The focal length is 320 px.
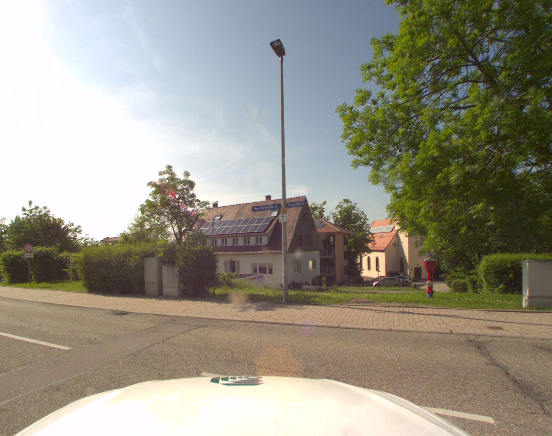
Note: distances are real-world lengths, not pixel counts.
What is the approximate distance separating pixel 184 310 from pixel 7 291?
1740cm

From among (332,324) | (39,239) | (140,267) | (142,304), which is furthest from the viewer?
(39,239)

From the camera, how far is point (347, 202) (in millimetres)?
81891

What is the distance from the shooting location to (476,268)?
62.9 ft

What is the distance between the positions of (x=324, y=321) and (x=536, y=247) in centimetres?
2151

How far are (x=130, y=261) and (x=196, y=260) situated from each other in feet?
11.0

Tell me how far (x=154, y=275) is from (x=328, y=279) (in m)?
52.7

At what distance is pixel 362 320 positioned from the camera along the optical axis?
7090mm

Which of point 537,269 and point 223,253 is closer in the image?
point 537,269

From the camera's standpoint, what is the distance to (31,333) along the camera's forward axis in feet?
19.9

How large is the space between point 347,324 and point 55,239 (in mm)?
38839

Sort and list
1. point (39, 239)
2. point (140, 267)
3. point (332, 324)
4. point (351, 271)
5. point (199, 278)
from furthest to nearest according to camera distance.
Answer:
point (351, 271) → point (39, 239) → point (140, 267) → point (199, 278) → point (332, 324)

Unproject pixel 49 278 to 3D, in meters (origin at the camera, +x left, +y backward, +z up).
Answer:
(18.53, -23.24, -4.75)

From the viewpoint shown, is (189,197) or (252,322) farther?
(189,197)

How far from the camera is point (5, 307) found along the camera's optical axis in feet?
33.8

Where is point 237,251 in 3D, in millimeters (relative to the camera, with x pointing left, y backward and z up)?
(4621, -36569, -3784)

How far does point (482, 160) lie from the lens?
9.30m

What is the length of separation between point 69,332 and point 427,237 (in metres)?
9.23

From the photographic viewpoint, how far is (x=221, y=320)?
292 inches

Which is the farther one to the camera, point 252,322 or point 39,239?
point 39,239

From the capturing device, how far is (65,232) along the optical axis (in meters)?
33.1

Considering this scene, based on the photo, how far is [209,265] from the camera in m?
11.8

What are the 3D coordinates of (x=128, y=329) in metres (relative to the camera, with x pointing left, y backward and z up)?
(3.31, -6.51, -2.43)
